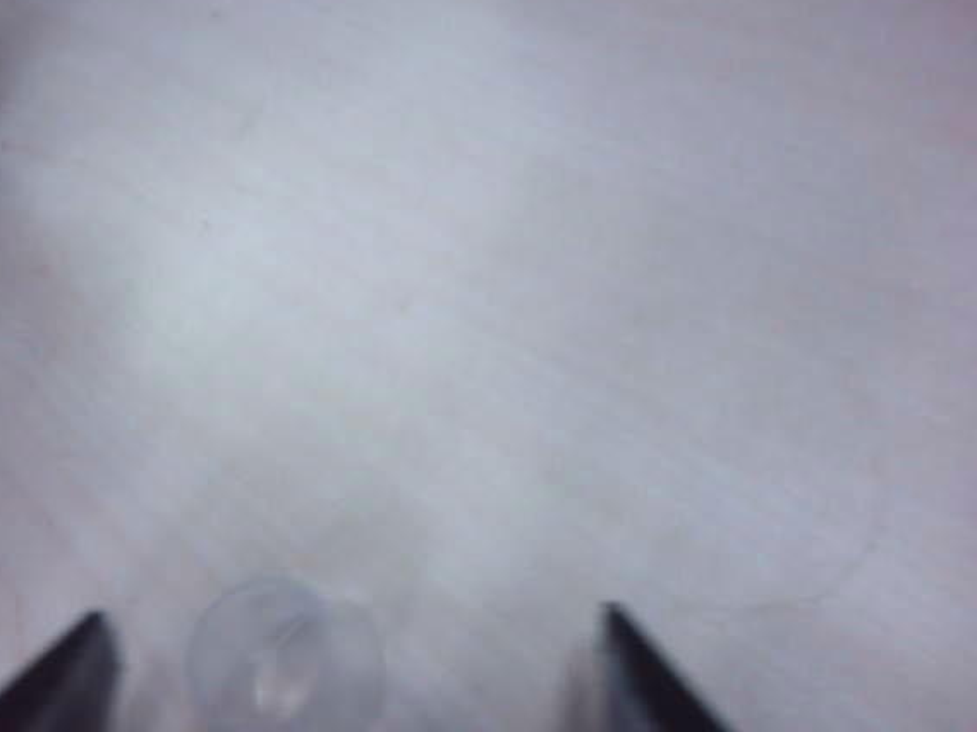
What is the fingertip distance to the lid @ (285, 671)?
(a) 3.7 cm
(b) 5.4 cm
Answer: (a) 3.7 cm
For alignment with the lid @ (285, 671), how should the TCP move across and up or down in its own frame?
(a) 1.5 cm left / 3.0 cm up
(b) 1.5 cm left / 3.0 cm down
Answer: (b) 1.5 cm left / 3.0 cm down
